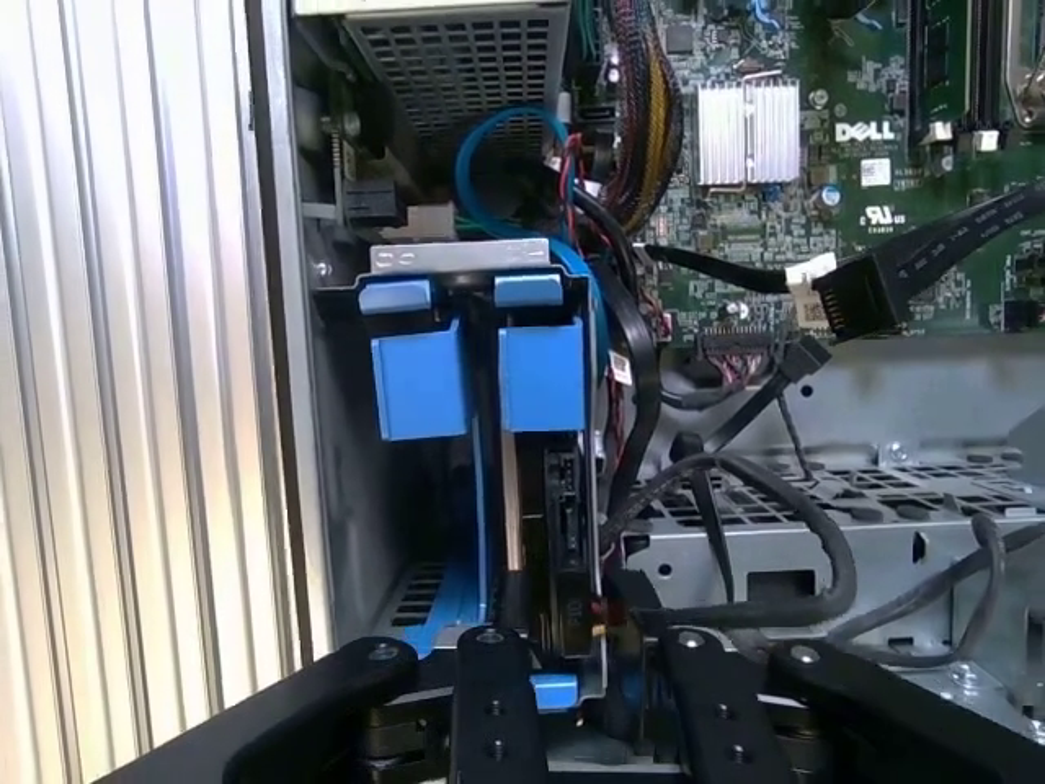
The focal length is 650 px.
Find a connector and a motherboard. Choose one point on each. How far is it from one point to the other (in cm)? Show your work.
Connector: pixel (866, 294), depth ≈ 12.0 cm
Motherboard: pixel (872, 178), depth ≈ 28.5 cm
Gap across the image ≈ 12.1 cm
Depth gap = 28.5 - 12.0 = 16.5 cm
Straight-line distance = sqrt(gap across the image^2 + depth gap^2) = sqrt(12.1^2 + 16.5^2) = 20.5 cm
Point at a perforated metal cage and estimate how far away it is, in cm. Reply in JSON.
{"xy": [459, 61], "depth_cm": 16.9}
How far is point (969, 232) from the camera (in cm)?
14.4
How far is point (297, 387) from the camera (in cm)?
14.9
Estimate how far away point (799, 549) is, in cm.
22.4
